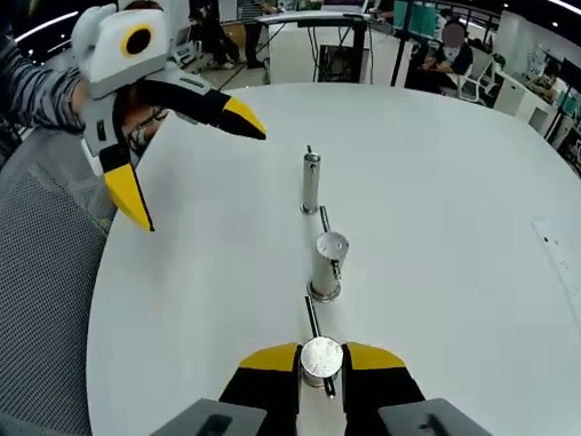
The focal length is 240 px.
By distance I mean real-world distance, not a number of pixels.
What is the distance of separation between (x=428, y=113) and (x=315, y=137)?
11.09 inches

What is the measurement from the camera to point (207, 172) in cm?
28.4

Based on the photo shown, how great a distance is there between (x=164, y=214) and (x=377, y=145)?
28.8 centimetres

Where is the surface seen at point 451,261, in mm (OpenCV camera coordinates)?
(155, 40, 195)

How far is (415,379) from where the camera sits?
132 mm

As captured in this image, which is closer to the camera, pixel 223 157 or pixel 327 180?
pixel 327 180

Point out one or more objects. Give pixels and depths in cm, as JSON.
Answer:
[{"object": "metal pin", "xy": [323, 358], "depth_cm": 9.8}]

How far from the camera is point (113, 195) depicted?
124mm

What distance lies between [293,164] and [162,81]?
0.18 m

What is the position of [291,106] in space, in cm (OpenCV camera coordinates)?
(-0.2, -19.7, 39.7)

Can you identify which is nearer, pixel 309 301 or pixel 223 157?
pixel 309 301

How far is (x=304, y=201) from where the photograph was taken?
22.9cm

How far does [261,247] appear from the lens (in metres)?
0.21

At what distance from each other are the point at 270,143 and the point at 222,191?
0.338 ft

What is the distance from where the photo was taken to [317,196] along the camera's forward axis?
0.721ft

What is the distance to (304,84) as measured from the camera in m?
0.48

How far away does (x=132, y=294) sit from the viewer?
18.2cm

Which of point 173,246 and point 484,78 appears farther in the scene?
point 484,78
